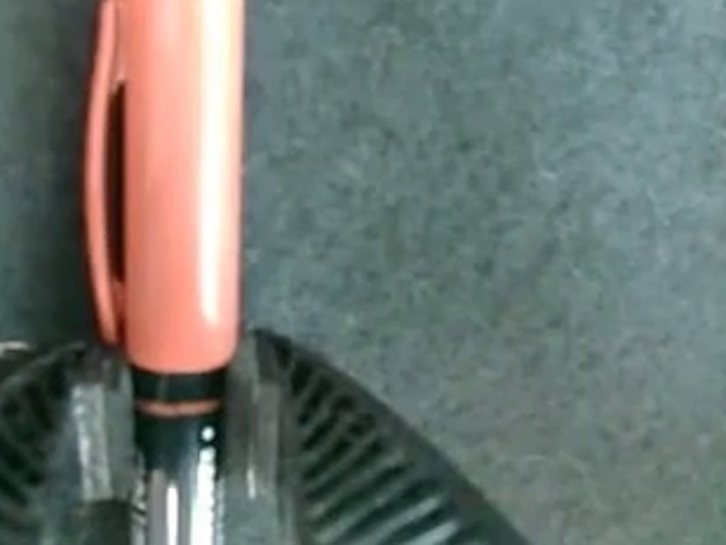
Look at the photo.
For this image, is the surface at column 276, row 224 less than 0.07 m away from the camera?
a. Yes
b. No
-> b
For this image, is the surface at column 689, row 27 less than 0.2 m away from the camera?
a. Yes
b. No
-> a
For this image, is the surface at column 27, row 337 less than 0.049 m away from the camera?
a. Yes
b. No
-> b
